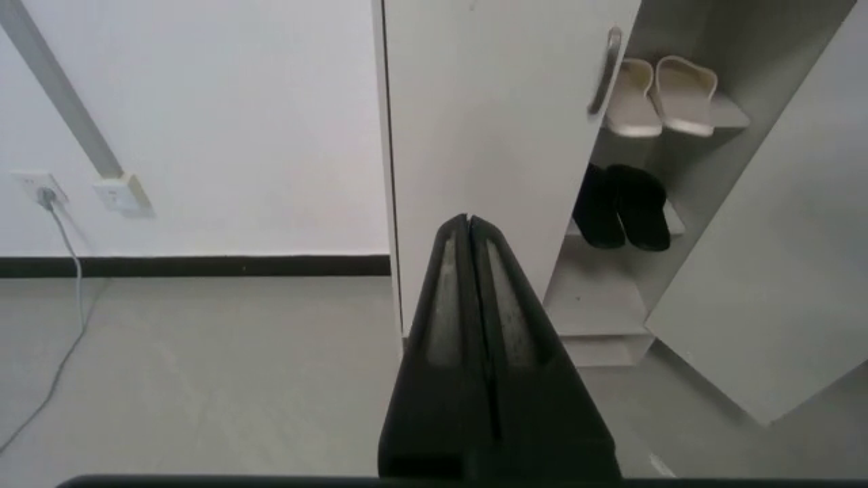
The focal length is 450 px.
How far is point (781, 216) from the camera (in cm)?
53.9
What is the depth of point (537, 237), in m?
0.599
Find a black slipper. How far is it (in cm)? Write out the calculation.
Position in the image: (640, 201)
Edge pixels: (617, 213), (665, 201)
Size in pixels = √((665 − 617)² + (213 − 201)²) = 49 px
Real size ≈ 8.0 cm
Depth = focal length × real size ÷ size in pixels = 450 × 8.0 ÷ 49 = 73.5 cm
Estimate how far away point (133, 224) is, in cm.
90.3
